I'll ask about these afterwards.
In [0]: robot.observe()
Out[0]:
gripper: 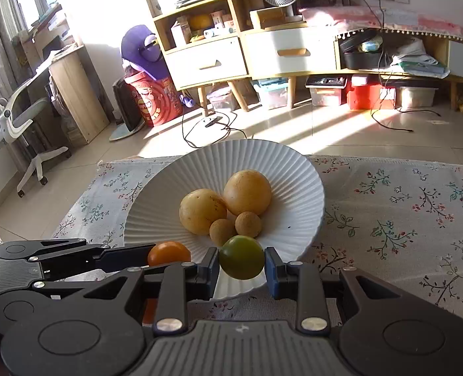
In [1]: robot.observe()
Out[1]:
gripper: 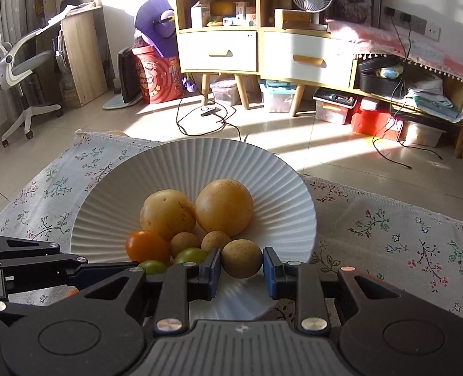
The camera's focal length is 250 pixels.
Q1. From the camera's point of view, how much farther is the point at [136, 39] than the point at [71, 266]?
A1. The point at [136, 39] is farther by 98.2 cm.

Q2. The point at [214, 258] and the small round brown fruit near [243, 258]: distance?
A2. I'd say 2.3 cm.

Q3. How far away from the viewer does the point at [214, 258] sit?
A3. Looks like 11.7 cm.

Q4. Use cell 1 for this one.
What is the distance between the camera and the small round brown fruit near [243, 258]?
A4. About 13.4 cm.

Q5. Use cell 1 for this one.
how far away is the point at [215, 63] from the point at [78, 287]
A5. It's about 106.3 cm.

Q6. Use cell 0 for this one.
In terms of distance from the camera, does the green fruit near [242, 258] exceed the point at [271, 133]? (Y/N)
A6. N

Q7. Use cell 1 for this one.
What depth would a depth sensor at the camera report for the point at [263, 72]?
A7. That's 95.1 cm.

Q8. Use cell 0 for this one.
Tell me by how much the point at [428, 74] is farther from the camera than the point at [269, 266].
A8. That's about 57.0 cm.

